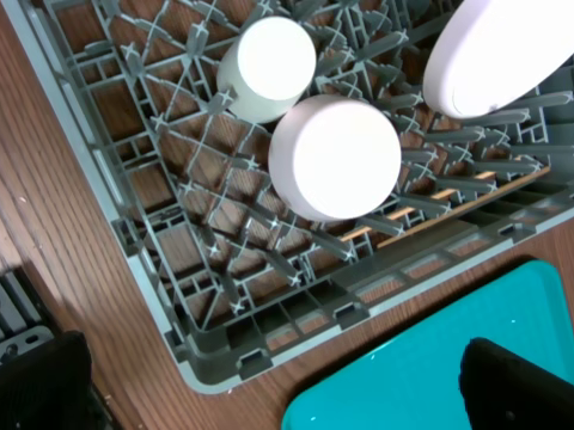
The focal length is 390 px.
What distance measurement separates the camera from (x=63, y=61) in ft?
0.927

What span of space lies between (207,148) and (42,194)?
0.510ft

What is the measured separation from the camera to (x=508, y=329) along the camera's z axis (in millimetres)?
526

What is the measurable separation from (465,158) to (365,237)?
0.146m

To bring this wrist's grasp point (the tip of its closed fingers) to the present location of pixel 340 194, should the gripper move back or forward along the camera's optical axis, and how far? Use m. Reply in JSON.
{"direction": "forward", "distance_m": 0.233}

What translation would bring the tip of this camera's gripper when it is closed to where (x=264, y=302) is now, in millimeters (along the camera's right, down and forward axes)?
(-20, 59, 314)

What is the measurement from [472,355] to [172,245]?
0.326m

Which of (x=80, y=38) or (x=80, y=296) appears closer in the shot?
(x=80, y=38)

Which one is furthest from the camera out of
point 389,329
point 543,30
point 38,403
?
point 389,329

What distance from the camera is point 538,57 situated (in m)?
0.348

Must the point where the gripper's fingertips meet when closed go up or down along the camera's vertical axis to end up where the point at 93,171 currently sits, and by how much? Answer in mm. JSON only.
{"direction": "up", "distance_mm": 64}

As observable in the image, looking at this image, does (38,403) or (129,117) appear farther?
(129,117)

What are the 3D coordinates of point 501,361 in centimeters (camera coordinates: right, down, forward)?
(4.5, 3.1, 8.1)

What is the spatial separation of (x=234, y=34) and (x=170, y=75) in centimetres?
7.4

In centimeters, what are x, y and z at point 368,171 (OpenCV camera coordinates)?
(6.9, -3.7, 33.0)

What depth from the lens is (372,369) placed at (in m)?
0.476

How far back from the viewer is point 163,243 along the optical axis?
37.5cm

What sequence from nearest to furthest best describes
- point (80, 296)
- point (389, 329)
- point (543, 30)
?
point (543, 30), point (80, 296), point (389, 329)

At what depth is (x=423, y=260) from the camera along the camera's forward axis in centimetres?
38.4

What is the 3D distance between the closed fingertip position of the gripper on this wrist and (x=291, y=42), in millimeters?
236

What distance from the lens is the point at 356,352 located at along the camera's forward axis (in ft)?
1.540

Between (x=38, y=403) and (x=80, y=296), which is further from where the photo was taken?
(x=80, y=296)

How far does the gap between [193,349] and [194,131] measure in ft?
0.650

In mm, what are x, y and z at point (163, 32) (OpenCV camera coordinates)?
(-111, -164, 344)

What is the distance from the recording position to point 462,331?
50.5cm

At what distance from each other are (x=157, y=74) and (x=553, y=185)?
1.484ft

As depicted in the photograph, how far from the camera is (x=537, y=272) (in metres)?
0.519
